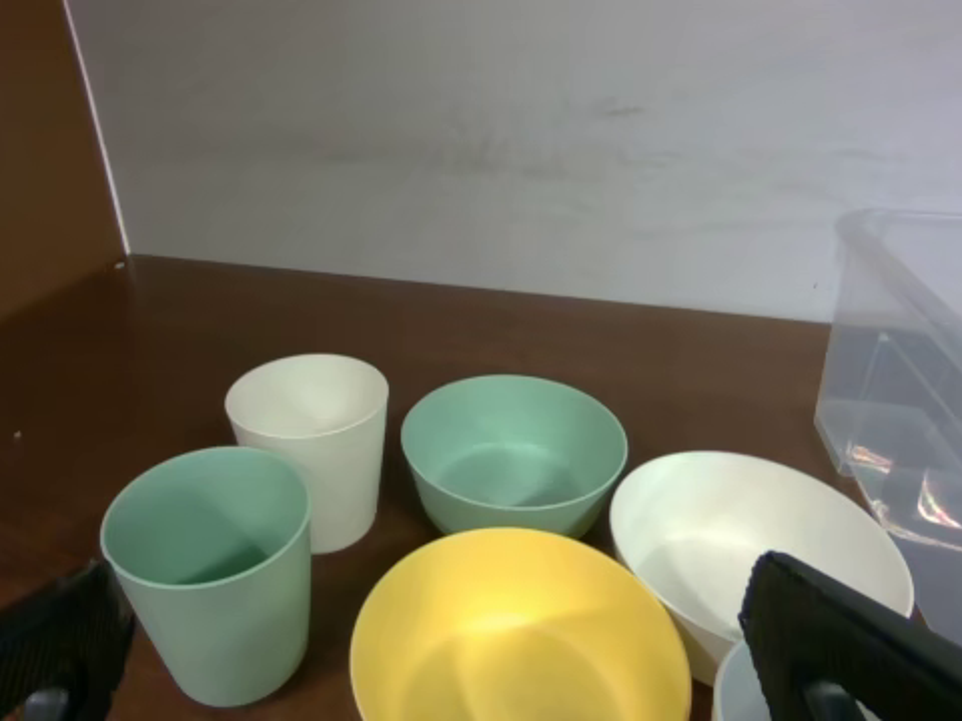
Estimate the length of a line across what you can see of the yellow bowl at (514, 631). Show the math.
Actual span ≈ 11.9 cm
Edge pixels: (355, 624), (672, 624)
Apparent span = 672 - 355 = 317 px
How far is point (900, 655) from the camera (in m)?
0.07
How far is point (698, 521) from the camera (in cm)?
34.2
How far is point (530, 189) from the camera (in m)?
0.59
